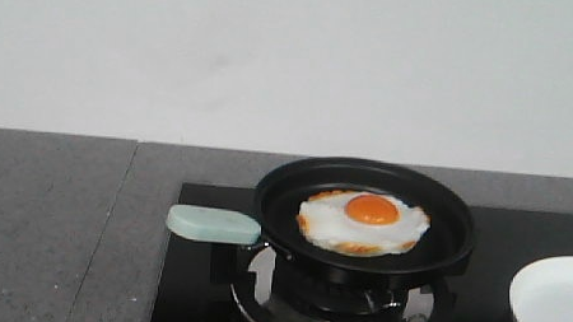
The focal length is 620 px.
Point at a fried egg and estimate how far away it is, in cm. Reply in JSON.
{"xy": [363, 224], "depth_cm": 47.0}
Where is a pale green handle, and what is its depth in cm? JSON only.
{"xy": [205, 224], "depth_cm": 37.6}
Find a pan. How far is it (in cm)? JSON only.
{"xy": [442, 250], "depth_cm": 45.7}
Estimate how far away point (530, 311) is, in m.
0.500
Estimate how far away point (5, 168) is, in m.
0.644
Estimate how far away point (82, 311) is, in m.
0.472
